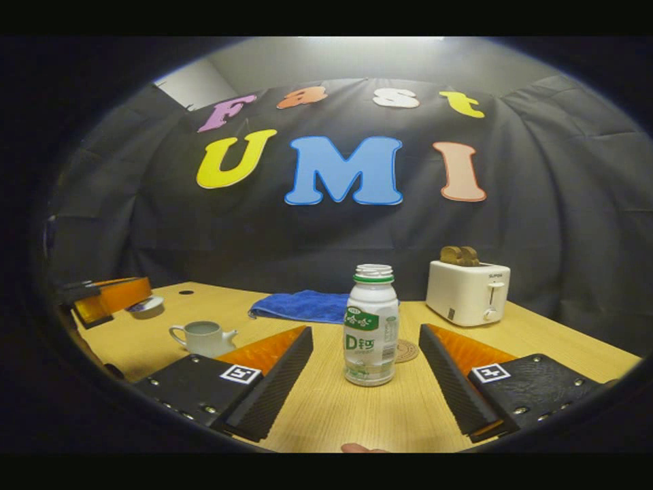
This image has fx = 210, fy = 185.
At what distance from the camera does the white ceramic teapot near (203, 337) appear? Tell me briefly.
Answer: 211 mm, roughly.
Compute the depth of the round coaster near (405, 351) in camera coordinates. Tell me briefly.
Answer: Looks like 280 mm.
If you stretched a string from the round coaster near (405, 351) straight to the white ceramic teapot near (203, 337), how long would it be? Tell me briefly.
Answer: Straight line: 318 mm.
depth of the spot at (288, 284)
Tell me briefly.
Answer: 629 mm, roughly.
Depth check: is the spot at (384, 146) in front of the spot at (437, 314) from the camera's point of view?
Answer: No
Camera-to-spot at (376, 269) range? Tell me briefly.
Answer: Depth: 197 mm.
